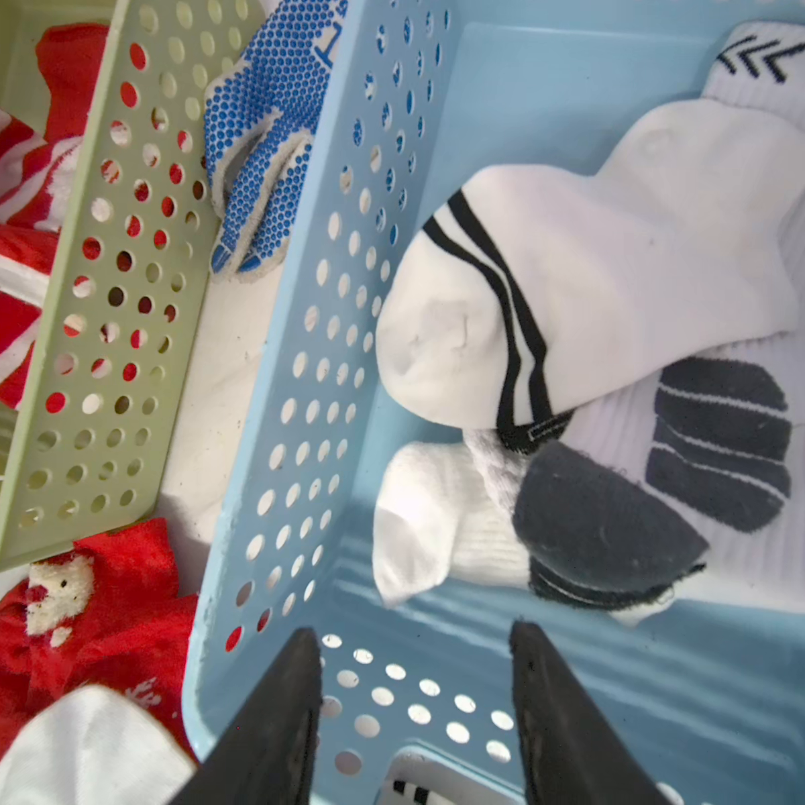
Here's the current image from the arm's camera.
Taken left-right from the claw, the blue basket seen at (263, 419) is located 5 cm left.
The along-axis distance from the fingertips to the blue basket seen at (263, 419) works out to 6 cm.
